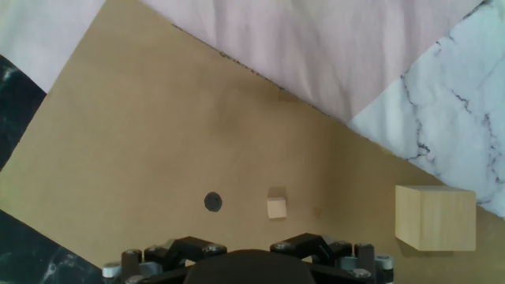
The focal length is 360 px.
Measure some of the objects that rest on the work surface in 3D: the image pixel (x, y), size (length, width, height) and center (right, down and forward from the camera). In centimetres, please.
- small wooden cube: [428, 218]; [6.3, 6.2, 6.1]; [19.4, 7.8, 39.1] cm

